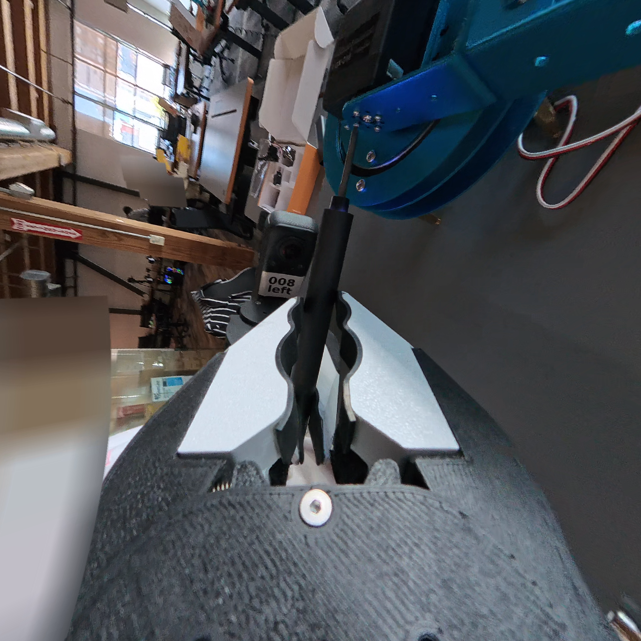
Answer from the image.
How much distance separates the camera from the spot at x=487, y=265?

It's about 16.3 cm away.

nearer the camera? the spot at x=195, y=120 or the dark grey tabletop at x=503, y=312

It looks like the dark grey tabletop at x=503, y=312 is nearer.

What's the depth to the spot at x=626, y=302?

It's roughly 11.6 cm from the lens.

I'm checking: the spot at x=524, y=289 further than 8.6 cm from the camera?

yes

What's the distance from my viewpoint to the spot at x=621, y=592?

Approximately 11.2 cm.

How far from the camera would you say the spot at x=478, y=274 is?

Looks like 16.7 cm.

